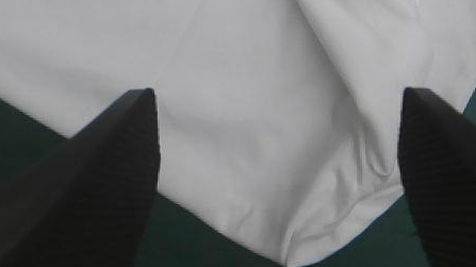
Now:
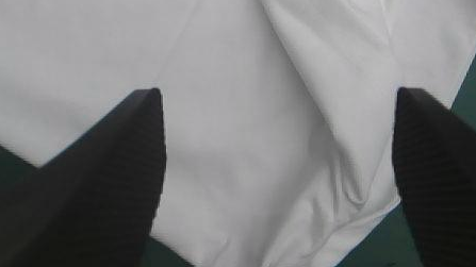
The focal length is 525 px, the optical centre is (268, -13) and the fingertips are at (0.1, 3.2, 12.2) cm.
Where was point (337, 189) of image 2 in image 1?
[361, 161]
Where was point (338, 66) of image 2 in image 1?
[362, 38]
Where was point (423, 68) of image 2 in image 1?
[451, 40]
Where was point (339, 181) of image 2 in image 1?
[363, 153]
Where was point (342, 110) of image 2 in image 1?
[367, 83]
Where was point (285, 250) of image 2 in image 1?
[309, 219]
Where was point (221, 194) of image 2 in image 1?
[244, 162]
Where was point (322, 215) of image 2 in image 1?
[346, 185]
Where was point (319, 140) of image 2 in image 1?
[343, 113]
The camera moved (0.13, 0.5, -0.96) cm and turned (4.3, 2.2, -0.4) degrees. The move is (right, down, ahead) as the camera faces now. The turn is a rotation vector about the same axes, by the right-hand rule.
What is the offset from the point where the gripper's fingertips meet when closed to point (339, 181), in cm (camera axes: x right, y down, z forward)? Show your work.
Same point in image 1: (363, 153)
Lens distortion: small
Without the rotation = (363, 153) rotated by (-4.3, -2.2, 0.4) degrees = (343, 197)
Shift in y = 197 − 181 = 16 px
Pixels from centre = 197 − (-13) = 210 px
Depth = (focal length × move down − pixels from centre × move ahead) / shift = (525 × 0.5 − 210 × (-0.96)) / 16 = (262.5 − (-201.6)) / 16 = 464.1 / 16 = 29.0 cm
Right of the camera = (x − centre x) × depth / focal length = (339 − 268) × 29.0 / 525 = 3.9 cm
Down from the camera = (y − centre y) × depth / focal length = (181 − (-13)) × 29.0 / 525 = 10.7 cm
Offset = (right, down, depth) − fingertips = (3.9, 10.7, 29.0) − (0.1, 3.2, 12.2) = (3.8, 7.5, 16.8) cm
If I closed now, would that point be between the fingertips? no
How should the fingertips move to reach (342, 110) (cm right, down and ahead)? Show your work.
Same point in image 1: (367, 83)
Lens distortion: small
Without the rotation = (367, 83) rotated by (-4.3, -2.2, 0.4) degrees = (347, 124)
Shift in y = 124 − 110 = 14 px
Pixels from centre = 124 − (-13) = 137 px
Depth = (focal length × move down − pixels from centre × move ahead) / shift = (525 × 0.5 − 137 × (-0.96)) / 14 = (262.5 − (-131.52)) / 14 = 394.02 / 14 = 28.1 cm
Right of the camera = (x − centre x) × depth / focal length = (342 − 268) × 28.1 / 525 = 4.0 cm
Down from the camera = (y − centre y) × depth / focal length = (110 − (-13)) × 28.1 / 525 = 6.6 cm
Offset = (right, down, depth) − fingertips = (4.0, 6.6, 28.1) − (0.1, 3.2, 12.2) = (3.9, 3.4, 15.9) cm
If I closed now, would that point be between the fingertips? no
